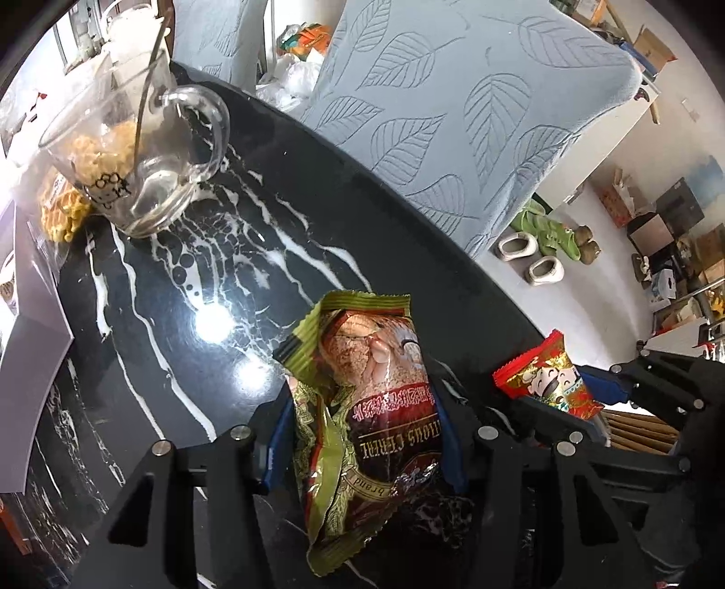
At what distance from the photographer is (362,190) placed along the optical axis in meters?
0.180

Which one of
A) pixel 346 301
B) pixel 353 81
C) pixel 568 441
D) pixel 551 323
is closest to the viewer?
pixel 568 441

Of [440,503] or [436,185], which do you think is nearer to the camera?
[440,503]

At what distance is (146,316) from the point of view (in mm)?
132

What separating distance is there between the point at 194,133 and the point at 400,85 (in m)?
0.282

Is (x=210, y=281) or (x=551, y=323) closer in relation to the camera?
(x=210, y=281)

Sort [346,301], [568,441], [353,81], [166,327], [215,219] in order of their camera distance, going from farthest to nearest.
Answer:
[353,81] > [215,219] > [166,327] > [346,301] > [568,441]

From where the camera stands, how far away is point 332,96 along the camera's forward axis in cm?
36.4

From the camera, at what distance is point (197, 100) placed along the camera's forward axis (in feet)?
0.286

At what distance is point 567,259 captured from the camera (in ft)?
3.692

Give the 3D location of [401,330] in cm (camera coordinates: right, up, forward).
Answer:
(1.6, -0.9, 10.6)

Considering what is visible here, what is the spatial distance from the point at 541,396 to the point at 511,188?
0.280 metres

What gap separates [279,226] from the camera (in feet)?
0.530

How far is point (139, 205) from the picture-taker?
0.119 m

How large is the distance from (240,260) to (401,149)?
0.310 meters

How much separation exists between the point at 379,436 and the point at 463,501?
0.303 feet

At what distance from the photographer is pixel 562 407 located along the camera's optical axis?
10.7 cm

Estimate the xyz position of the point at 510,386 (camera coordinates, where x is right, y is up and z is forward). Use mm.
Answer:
(80, -43, 129)

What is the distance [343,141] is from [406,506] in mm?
467

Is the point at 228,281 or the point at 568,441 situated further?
the point at 228,281

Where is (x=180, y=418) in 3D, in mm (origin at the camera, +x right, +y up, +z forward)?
(-97, -60, 118)

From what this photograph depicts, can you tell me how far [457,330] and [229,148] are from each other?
0.716 feet

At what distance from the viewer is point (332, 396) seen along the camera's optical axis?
0.094m
